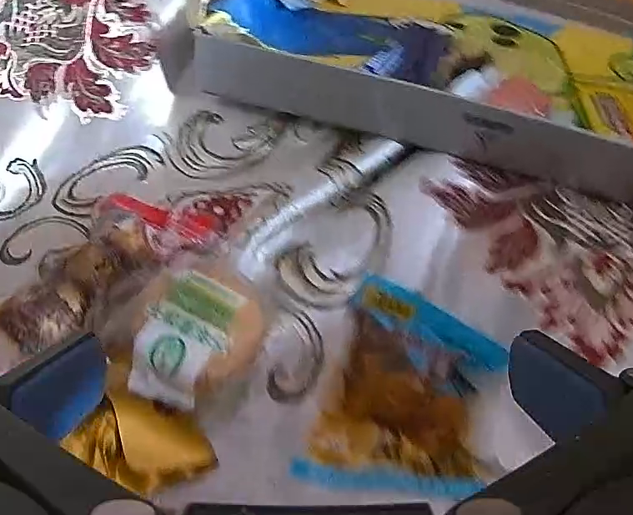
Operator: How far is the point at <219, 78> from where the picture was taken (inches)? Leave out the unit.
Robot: 13.1
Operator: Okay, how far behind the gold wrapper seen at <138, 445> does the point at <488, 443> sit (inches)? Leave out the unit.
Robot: 1.2
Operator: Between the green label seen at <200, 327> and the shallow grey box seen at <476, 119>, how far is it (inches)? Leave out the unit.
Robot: 6.6
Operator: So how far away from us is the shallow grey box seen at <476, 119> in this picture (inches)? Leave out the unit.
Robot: 11.4
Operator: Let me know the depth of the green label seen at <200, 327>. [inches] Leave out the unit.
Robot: 8.3
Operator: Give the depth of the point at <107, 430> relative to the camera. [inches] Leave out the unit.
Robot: 7.9
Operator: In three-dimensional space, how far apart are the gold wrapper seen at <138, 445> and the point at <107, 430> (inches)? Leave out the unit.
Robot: 0.5
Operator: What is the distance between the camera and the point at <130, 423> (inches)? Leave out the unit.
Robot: 8.0
